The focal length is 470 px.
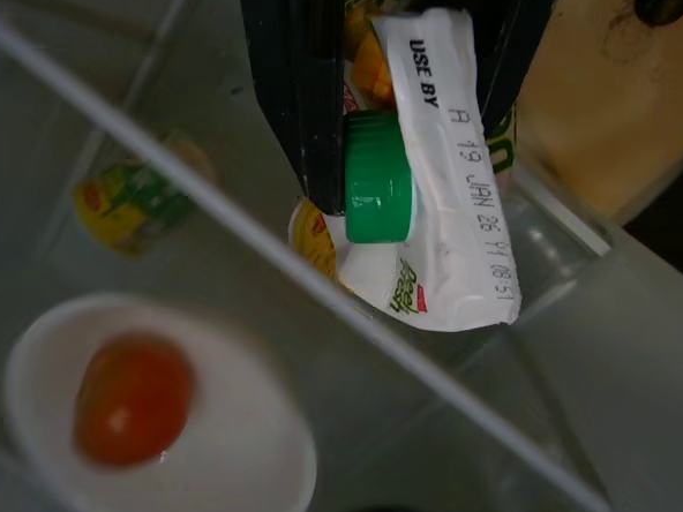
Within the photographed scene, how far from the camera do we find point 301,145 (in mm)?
82

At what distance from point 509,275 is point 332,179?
0.118 ft

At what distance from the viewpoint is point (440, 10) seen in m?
0.066

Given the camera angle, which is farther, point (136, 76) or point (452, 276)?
point (136, 76)

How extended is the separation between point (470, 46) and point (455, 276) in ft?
0.126

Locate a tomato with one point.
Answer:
[132, 400]

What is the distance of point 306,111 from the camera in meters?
0.076

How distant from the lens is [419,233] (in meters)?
0.087

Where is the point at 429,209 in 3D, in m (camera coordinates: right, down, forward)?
(0.015, -0.008, 0.080)

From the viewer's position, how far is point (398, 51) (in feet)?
0.227

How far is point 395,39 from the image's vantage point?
6.9 cm

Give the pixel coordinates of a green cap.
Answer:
(376, 195)

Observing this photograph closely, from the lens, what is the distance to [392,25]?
0.223 feet

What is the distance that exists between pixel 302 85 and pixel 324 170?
1.7 cm

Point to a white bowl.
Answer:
[233, 460]

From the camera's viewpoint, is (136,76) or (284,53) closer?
(284,53)

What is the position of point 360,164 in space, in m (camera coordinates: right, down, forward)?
(0.003, -0.016, 0.083)

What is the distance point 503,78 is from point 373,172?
2.6 cm

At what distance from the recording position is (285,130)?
0.081m
